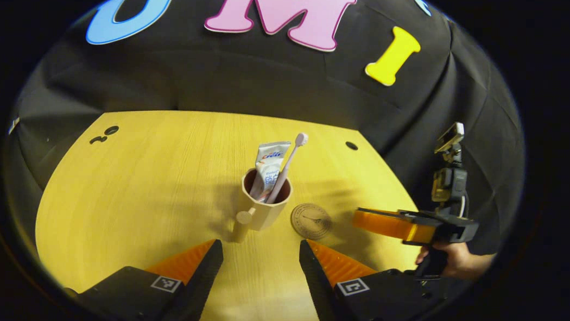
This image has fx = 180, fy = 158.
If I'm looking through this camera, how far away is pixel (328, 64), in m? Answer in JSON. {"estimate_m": 0.450}
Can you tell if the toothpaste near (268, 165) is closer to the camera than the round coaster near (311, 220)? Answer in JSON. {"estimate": true}
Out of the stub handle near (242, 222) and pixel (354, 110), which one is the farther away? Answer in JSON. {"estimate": "pixel (354, 110)"}
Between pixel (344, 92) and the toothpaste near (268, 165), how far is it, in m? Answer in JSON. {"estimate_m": 0.455}
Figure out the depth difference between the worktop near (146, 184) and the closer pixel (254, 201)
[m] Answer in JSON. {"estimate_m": 0.045}
